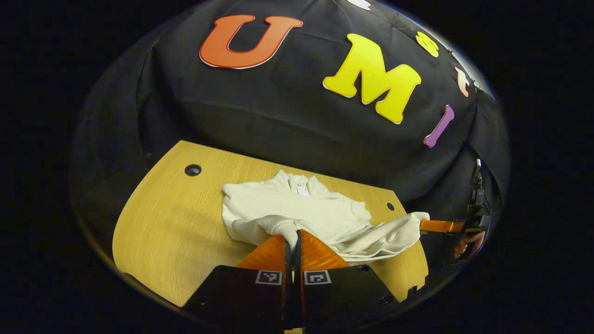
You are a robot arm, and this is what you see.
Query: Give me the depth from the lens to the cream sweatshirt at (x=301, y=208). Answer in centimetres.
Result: I'd estimate 38.3cm.
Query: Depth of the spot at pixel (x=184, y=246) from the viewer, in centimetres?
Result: It's roughly 20.0cm from the lens.
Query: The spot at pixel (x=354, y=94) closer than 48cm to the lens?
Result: yes
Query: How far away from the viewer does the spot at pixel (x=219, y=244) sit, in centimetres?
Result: Looks like 24.1cm.
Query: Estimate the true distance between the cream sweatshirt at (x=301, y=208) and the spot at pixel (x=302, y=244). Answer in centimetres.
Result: Looks like 28.0cm.
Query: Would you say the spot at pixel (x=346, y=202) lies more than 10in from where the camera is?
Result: yes
